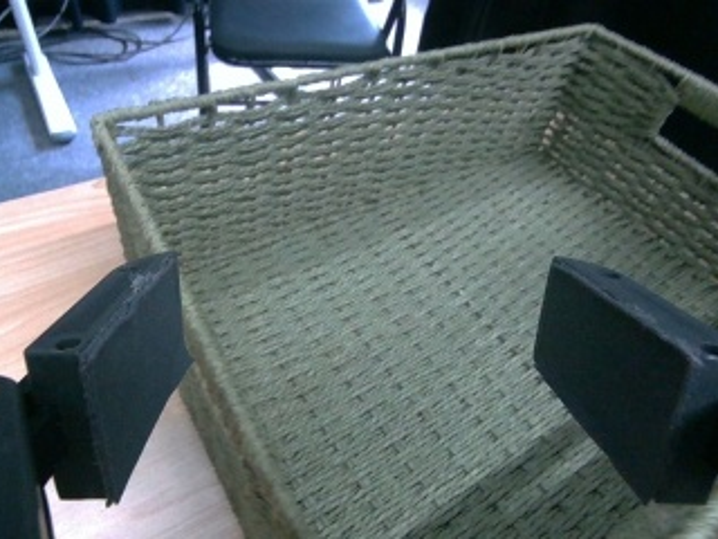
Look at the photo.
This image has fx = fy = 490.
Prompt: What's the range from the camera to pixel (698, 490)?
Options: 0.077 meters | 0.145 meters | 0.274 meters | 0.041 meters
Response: 0.077 meters

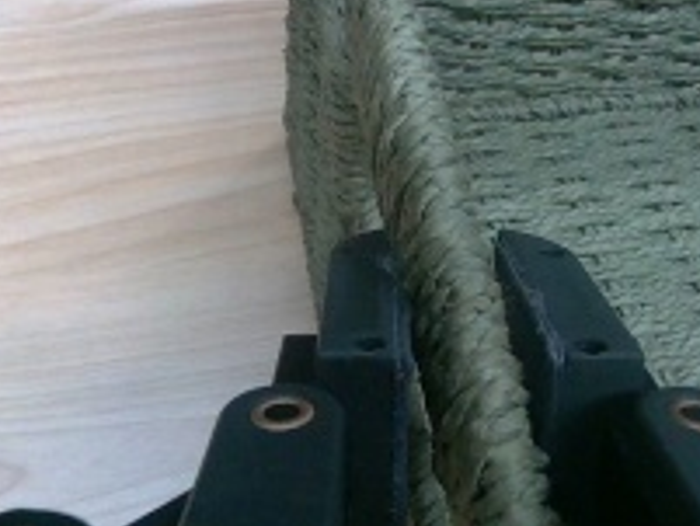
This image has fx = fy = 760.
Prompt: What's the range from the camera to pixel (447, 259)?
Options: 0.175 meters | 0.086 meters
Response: 0.086 meters

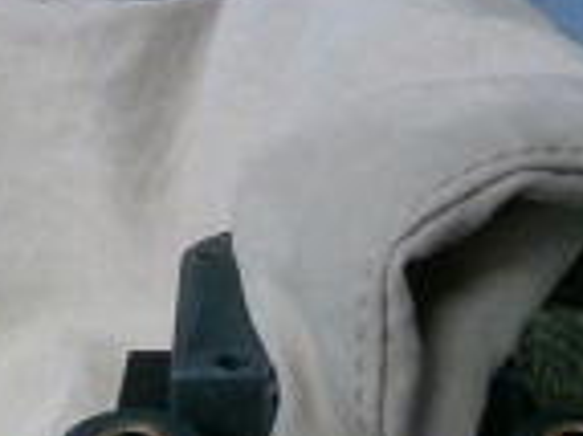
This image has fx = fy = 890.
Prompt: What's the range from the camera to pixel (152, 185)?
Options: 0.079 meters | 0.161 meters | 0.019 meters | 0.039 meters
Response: 0.161 meters

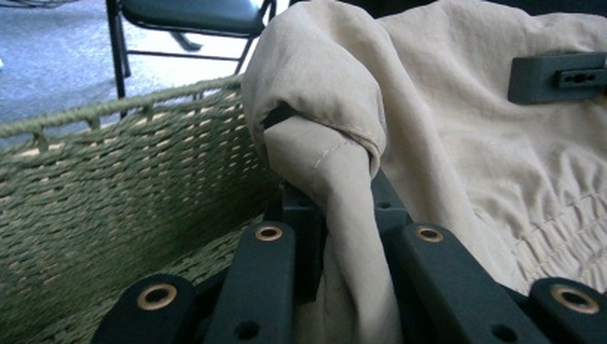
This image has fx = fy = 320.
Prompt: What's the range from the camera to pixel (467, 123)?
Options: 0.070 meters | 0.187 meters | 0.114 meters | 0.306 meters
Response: 0.187 meters

